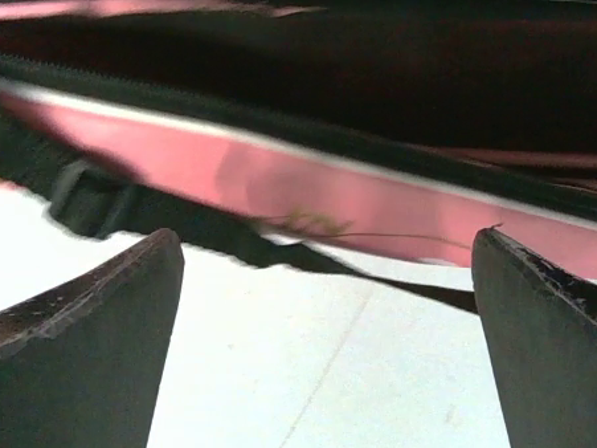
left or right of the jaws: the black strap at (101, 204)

left

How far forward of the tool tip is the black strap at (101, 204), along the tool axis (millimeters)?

15

